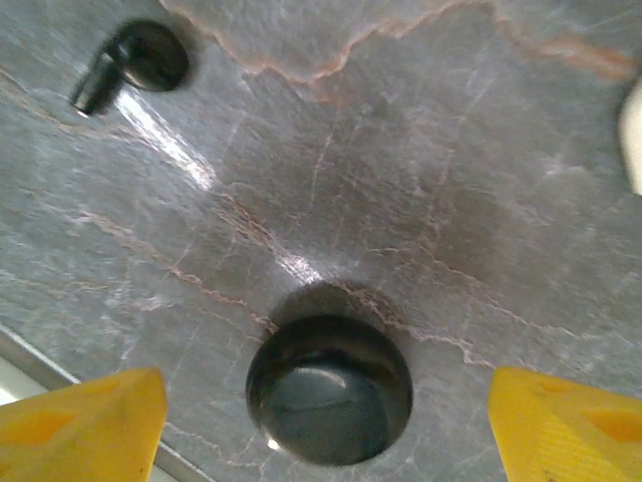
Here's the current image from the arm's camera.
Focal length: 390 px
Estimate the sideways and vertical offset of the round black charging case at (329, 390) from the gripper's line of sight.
0.1 centimetres to the right, 1.1 centimetres down
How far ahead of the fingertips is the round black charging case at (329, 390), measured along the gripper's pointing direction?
0.9 centimetres
